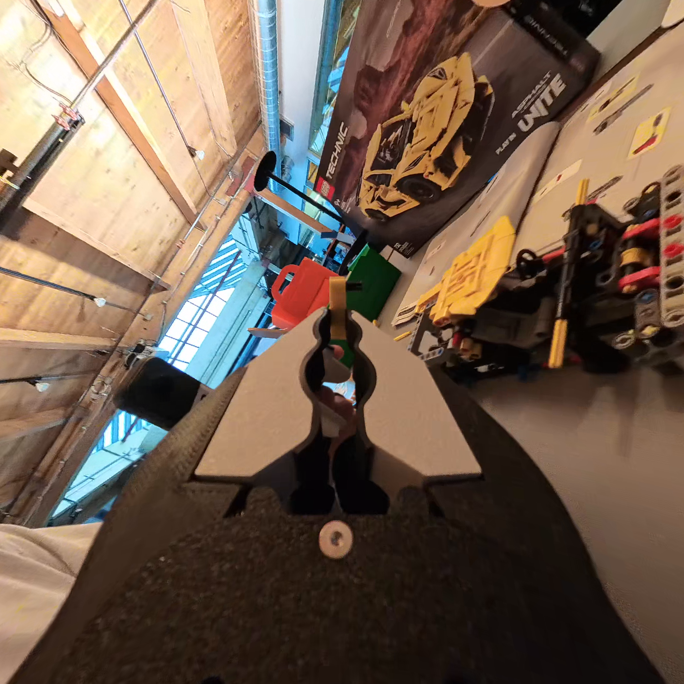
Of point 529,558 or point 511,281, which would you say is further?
point 511,281

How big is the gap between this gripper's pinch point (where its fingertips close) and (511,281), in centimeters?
11.0

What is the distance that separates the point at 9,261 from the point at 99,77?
186.3 cm

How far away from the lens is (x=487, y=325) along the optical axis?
187 mm

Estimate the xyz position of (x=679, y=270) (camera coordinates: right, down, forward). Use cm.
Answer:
(12.7, -2.7, 10.8)

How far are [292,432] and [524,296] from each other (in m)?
0.168

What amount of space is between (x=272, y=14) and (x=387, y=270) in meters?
3.947

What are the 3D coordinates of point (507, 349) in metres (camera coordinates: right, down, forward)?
(0.104, 0.005, 0.180)

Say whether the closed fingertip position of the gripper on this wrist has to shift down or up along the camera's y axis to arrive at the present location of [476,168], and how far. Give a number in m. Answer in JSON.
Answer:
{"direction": "up", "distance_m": 0.241}

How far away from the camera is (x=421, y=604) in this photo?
0.042m

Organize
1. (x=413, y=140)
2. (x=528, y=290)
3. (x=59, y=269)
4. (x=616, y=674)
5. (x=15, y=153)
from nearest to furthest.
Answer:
1. (x=616, y=674)
2. (x=528, y=290)
3. (x=413, y=140)
4. (x=15, y=153)
5. (x=59, y=269)

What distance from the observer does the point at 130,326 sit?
15.178ft

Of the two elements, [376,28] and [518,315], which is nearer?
[518,315]

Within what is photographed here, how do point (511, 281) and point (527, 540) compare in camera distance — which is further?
point (511, 281)

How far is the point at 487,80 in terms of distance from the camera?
0.336m

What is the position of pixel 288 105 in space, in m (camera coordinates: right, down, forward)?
(-0.874, -3.886, 4.711)

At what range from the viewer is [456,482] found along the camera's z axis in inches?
2.46

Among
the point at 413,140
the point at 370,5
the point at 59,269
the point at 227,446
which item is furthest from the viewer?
the point at 59,269

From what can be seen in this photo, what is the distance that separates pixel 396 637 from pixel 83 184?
13.957ft

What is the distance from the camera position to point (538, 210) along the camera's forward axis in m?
0.256

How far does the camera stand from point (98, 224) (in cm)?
335.0

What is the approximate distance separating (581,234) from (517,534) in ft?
0.516

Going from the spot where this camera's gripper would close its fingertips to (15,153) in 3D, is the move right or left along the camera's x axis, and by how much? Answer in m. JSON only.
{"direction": "left", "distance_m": 2.555}

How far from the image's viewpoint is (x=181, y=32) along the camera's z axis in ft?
9.947

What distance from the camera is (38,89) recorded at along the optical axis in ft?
7.135

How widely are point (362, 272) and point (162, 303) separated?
5358mm

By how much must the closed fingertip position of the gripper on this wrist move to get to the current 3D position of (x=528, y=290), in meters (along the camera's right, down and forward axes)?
(0.112, -0.015, 0.018)
